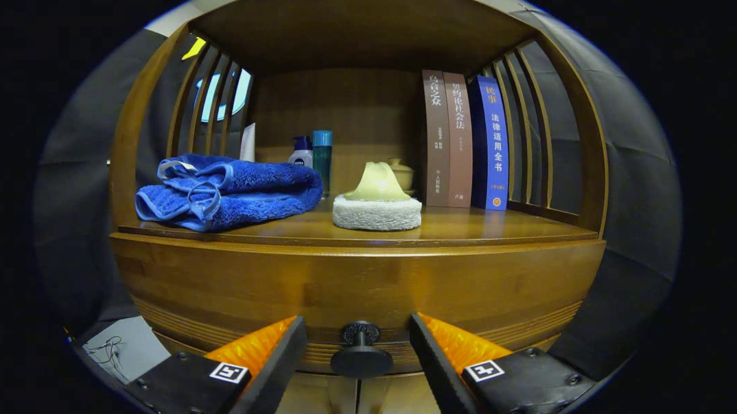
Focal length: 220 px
1. Estimate the true distance between the point at (223, 195) and the point at (525, 121). Use millimetres.
423 mm
2. does the point at (459, 226) sit closer to the lens than the point at (525, 121) does
Yes
3. How far away from the viewer does the point at (314, 225) sit (millimetres)?
176 mm
4. Estimate how far the point at (314, 225) lies from the point at (298, 273) in the physical scene. Use millimetres.
62 mm
5. Check whether the point at (252, 251) lies at a greater depth than the point at (223, 195).
No
6. Work out how far the point at (298, 273) is from the camera's viewpoint. Use millimetres.
121 mm
